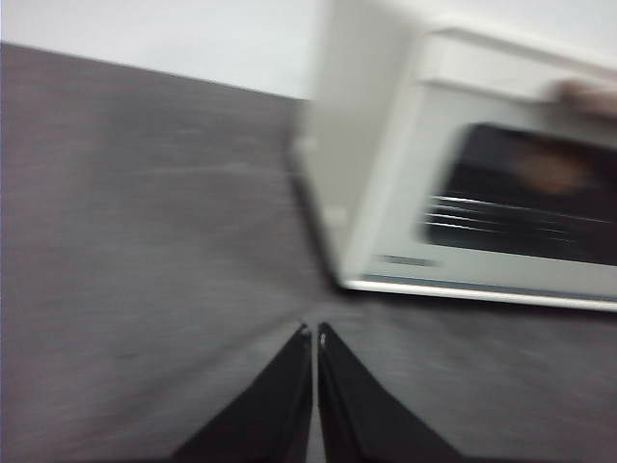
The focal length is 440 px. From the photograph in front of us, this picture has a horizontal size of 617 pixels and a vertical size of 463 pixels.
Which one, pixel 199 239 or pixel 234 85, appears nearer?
pixel 199 239

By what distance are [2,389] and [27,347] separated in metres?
0.027

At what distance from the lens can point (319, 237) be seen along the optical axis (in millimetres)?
395

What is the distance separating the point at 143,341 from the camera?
0.258 meters

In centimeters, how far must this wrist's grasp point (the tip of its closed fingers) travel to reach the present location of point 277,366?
3.0

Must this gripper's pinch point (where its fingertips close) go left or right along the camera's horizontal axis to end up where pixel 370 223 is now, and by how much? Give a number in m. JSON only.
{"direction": "right", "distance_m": 0.034}

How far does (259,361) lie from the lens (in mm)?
268

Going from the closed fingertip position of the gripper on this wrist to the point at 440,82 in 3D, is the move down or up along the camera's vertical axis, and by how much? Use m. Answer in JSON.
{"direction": "up", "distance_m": 0.107}

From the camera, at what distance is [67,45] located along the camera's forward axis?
23.69 inches

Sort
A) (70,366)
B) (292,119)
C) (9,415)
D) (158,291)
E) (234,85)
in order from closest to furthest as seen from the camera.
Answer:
(9,415) → (70,366) → (158,291) → (292,119) → (234,85)

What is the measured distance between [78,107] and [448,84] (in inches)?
16.70

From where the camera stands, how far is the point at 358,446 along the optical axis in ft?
0.222

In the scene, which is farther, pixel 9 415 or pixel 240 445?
pixel 9 415

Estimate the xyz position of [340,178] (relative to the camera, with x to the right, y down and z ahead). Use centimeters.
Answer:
(1.8, -3.9, 31.9)

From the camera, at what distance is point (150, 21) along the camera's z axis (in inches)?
23.72

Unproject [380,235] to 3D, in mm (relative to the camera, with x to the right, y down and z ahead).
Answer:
(42, 2, 284)

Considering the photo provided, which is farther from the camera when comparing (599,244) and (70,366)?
(599,244)

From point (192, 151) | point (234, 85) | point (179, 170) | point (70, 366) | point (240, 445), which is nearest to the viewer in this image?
point (240, 445)

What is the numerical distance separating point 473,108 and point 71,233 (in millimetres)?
282

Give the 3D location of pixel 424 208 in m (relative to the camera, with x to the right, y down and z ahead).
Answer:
(0.069, -0.015, 0.276)

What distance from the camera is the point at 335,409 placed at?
0.264 ft

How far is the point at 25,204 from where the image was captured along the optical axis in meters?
0.331

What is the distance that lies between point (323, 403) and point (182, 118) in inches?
19.54

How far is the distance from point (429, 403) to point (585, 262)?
17.0cm

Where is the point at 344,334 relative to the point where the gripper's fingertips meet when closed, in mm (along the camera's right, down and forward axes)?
(19, 41, 181)

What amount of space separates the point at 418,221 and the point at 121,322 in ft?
0.637

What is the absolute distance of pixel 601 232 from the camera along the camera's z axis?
32.0 cm
